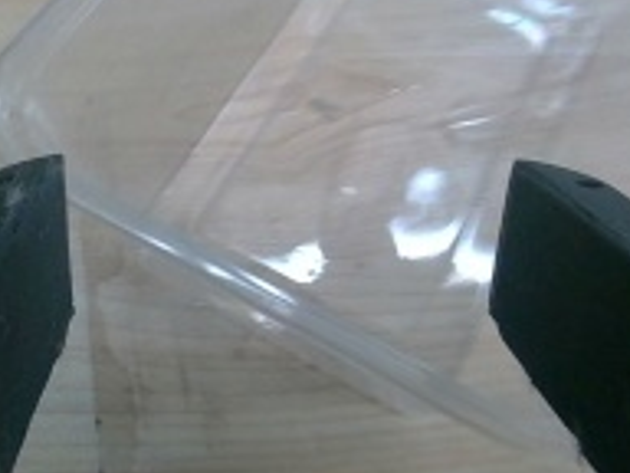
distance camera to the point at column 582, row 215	91 mm
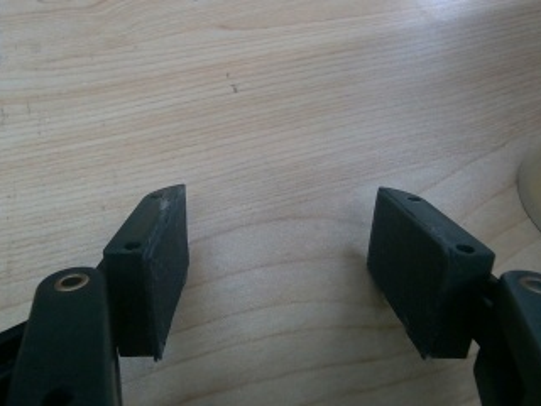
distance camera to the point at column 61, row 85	142 mm
